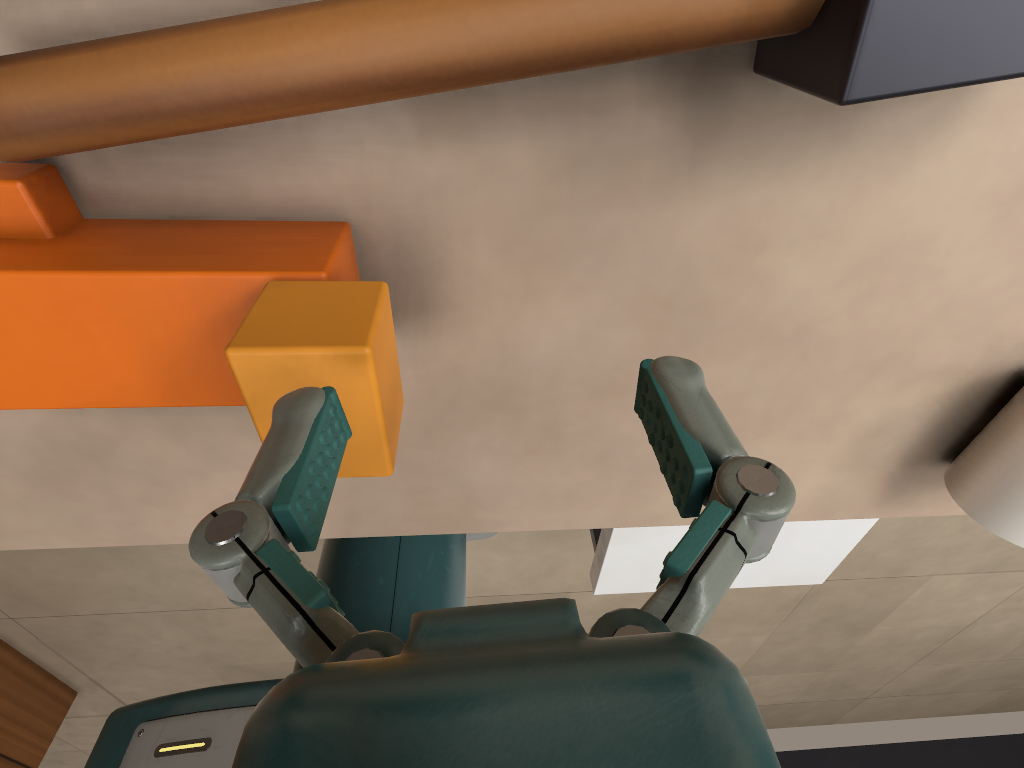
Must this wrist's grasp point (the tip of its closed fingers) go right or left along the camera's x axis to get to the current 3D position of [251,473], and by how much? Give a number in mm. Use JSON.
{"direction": "left", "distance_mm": 45}

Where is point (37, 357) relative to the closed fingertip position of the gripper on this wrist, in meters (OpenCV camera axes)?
(-0.165, -0.012, 0.058)

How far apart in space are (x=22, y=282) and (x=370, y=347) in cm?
12.2

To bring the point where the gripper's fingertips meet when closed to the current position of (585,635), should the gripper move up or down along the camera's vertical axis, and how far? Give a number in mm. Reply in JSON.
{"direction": "down", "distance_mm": 28}

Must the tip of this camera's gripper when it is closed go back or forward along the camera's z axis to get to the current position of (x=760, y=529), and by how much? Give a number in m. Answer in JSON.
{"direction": "back", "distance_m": 0.036}

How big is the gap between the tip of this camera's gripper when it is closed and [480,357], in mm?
130

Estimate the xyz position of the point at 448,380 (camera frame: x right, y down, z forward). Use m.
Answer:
(-0.033, -0.002, 0.256)

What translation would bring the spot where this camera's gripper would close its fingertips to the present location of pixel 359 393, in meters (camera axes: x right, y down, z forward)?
(-0.040, 0.000, 0.027)

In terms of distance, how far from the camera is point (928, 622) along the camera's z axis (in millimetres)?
2333

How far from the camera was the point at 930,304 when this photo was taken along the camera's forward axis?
24.6 centimetres

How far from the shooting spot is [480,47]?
13.4 centimetres

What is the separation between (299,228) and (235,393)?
0.227 feet

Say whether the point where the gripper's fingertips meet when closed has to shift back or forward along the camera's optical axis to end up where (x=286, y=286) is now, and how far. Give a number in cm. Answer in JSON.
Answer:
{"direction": "forward", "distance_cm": 4.1}

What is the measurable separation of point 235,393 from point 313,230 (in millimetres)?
71

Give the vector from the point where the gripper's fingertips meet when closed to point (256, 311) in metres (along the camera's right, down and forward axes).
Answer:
(-0.072, -0.024, 0.029)

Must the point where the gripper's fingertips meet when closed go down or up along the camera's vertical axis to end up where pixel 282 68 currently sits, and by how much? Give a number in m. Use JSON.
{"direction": "up", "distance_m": 0.088}

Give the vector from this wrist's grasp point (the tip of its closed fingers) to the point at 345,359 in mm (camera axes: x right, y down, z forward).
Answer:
(-41, -9, 19)

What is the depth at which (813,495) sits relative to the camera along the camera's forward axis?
1.133 ft

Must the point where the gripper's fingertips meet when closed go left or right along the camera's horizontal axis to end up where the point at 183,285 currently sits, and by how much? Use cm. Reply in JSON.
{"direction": "left", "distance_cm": 10.4}

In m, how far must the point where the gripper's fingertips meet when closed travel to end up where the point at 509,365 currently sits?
0.133
